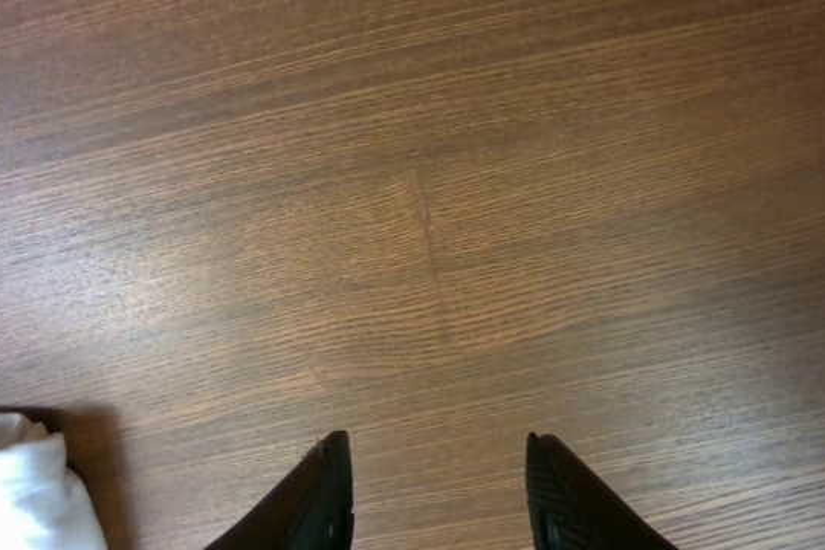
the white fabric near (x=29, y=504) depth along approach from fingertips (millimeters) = 113
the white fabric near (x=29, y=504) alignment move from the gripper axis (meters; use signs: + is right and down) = [-0.224, 0.149]
